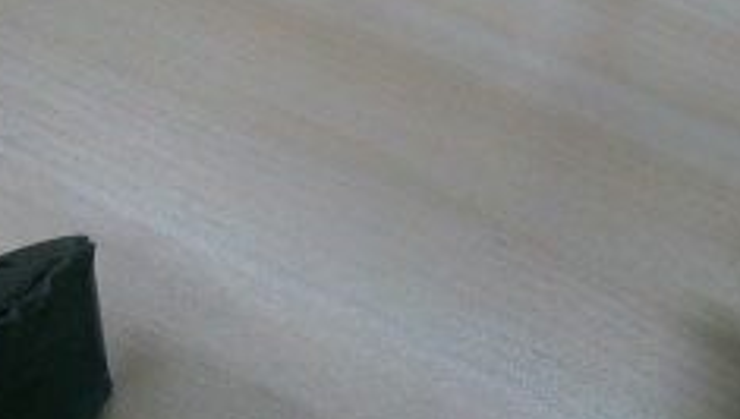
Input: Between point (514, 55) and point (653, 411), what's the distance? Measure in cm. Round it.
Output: Around 6 centimeters
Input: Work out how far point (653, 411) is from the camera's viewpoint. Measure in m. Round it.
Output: Around 0.10 meters
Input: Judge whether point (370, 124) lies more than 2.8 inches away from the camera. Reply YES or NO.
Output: YES
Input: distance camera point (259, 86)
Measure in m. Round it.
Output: Around 0.12 meters
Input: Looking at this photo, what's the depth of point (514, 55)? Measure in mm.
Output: Around 125 millimeters
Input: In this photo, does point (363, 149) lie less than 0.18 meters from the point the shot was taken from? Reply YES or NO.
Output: YES
